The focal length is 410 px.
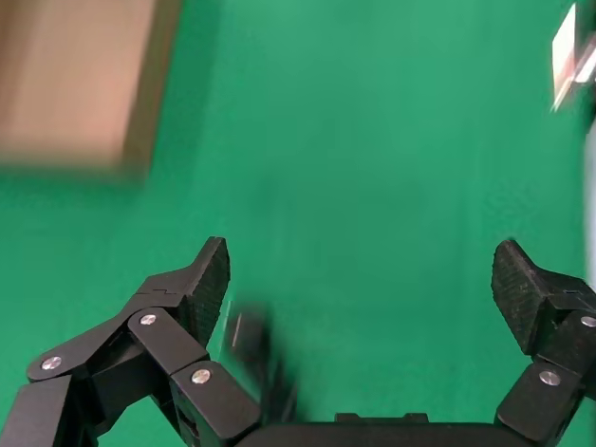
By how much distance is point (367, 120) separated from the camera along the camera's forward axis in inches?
14.66

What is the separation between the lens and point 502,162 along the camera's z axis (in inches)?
13.79

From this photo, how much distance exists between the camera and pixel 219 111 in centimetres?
39.1

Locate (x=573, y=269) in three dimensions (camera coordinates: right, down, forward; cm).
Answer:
(23.1, 3.8, 32.3)

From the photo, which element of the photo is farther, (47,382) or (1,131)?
(1,131)

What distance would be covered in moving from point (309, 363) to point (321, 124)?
209 mm

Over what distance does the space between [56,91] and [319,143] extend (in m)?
0.258

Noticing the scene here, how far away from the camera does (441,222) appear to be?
13.67 inches

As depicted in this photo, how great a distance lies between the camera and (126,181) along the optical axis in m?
0.389

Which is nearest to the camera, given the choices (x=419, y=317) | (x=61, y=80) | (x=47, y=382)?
(x=47, y=382)

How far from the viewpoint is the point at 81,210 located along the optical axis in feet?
1.276

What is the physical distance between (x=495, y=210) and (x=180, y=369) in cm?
32.3

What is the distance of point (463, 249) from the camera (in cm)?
34.1

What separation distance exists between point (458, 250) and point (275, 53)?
0.248 metres

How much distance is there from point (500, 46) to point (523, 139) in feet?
0.307

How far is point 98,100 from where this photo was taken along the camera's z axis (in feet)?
1.340

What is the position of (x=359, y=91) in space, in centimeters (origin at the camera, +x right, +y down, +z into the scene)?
(5.7, -12.2, 37.9)

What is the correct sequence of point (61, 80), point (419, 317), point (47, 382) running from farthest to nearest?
point (61, 80), point (419, 317), point (47, 382)

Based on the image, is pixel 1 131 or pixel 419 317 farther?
pixel 1 131

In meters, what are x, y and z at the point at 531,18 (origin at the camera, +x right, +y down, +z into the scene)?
(0.222, -0.195, 0.372)

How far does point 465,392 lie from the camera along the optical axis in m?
0.319

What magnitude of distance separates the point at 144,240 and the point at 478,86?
1.087ft

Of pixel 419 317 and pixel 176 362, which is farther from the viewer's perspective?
pixel 419 317
